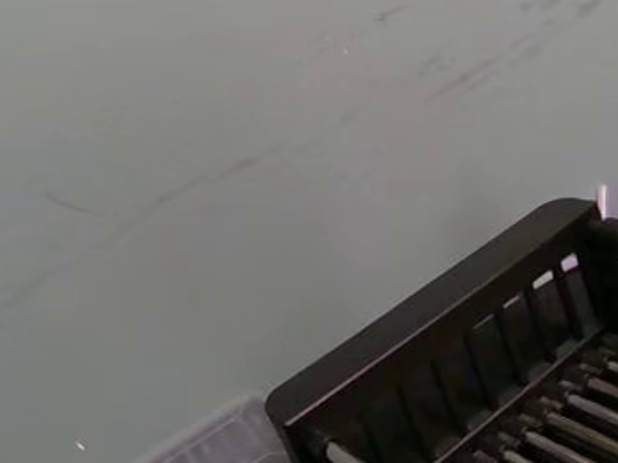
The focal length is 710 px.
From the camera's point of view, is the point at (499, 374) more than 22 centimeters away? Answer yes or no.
Yes
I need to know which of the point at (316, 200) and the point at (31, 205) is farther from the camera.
point at (316, 200)
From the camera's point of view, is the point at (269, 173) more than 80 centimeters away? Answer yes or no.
No
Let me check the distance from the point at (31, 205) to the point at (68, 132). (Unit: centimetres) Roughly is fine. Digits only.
5
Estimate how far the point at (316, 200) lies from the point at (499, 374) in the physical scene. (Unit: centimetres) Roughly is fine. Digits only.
15
